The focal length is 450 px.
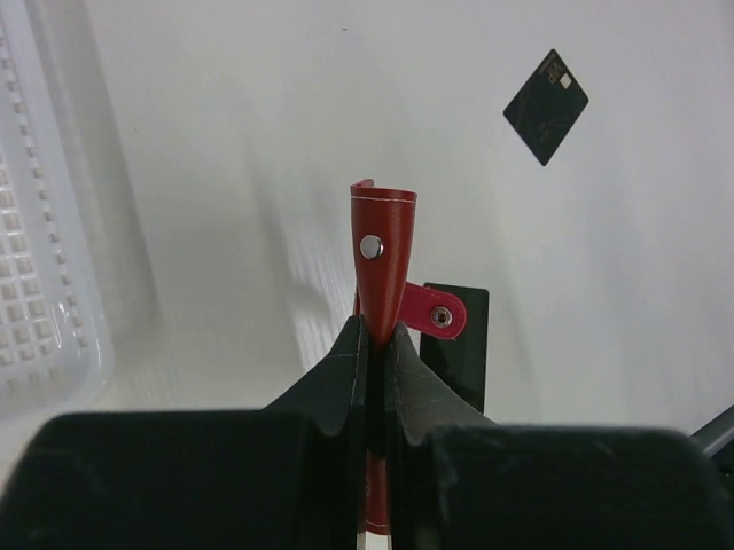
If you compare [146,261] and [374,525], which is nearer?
[374,525]

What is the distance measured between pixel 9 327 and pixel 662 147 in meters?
0.496

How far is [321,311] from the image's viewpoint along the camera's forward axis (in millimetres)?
252

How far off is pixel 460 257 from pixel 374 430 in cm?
20.1

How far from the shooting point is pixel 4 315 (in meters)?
0.186

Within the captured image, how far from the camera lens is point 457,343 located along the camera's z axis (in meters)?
0.292

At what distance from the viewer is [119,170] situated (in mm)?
211

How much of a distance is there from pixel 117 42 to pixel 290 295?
149 mm

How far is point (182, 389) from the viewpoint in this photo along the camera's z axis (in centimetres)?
21.7

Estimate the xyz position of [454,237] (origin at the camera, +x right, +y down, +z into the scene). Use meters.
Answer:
(0.054, -0.025, 0.296)

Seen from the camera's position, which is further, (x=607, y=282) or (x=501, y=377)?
(x=607, y=282)

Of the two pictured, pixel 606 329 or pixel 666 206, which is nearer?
pixel 606 329

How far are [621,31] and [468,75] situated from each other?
189 millimetres

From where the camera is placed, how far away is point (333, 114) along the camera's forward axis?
262 millimetres

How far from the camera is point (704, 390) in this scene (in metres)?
0.417

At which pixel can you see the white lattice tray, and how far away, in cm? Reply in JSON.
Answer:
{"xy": [53, 264], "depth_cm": 19.4}

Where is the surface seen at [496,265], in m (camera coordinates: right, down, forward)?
(0.085, -0.007, 0.311)

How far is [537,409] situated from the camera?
0.320 meters
